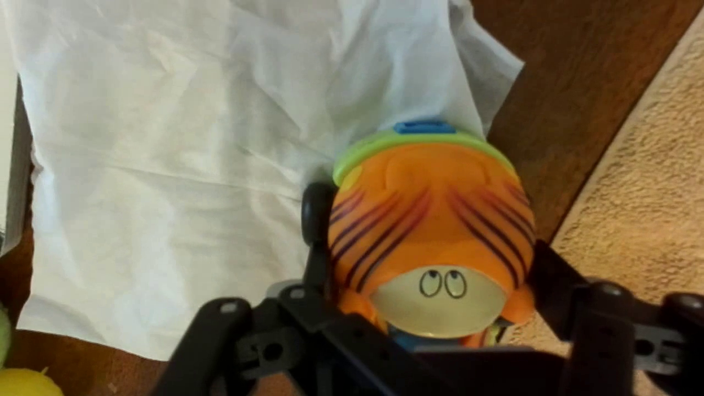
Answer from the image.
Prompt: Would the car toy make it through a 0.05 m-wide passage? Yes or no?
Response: No.

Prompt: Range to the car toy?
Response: Roughly 0.127 m.

